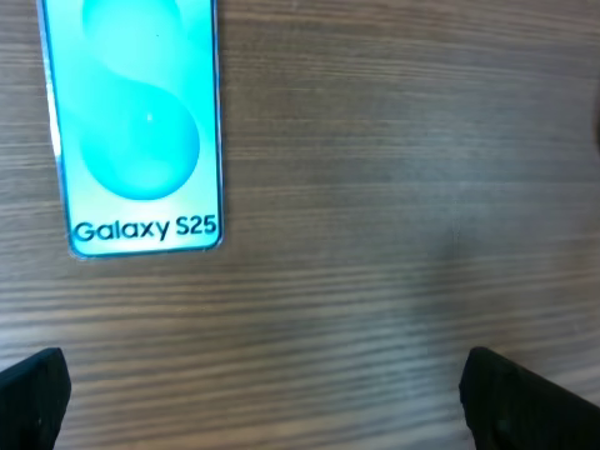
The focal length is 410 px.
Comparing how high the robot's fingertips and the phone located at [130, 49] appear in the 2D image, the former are lower.
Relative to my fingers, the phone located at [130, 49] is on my left.
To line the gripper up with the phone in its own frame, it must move 64 millimetres up.
